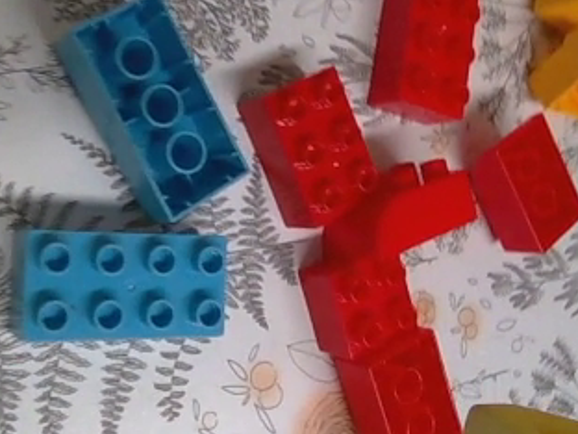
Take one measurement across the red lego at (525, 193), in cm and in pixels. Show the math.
Actual size ≈ 4.7 cm
Endpoints: (503, 140), (549, 248)
Size in pixels = √((549 - 503)² + (248 - 140)²) = 117 px
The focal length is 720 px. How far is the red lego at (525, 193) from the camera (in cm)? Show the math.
Depth = focal length × actual size / size in pixels = 720 × 4.7 / 117 = 28.9 cm
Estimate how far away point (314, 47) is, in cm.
26.9
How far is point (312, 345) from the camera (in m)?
0.26
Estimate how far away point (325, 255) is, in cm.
26.5
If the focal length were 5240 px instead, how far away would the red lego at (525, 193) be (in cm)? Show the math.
Depth = focal length × actual size / size in pixels = 5240 × 4.7 / 117 = 210.5 cm
